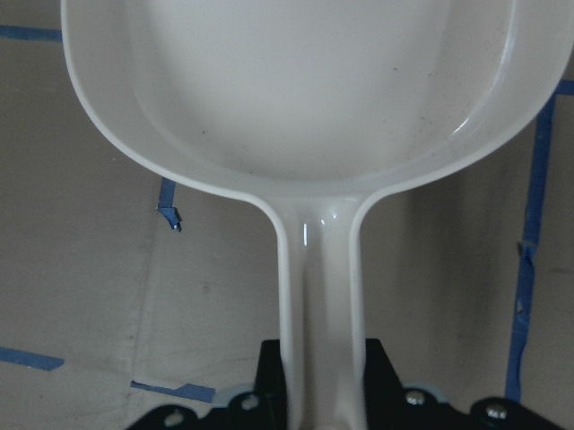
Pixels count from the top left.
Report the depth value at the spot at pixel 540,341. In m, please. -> Approximately 0.259 meters.
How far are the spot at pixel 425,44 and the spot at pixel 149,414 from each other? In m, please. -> Approximately 0.209 meters.
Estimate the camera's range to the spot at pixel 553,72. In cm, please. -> The spot at pixel 553,72 sits about 16.9 centimeters away.
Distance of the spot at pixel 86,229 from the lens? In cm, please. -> I'd estimate 29.0 centimeters.
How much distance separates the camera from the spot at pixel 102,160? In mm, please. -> Its depth is about 290 millimeters.
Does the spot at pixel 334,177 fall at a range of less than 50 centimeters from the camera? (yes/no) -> Yes.
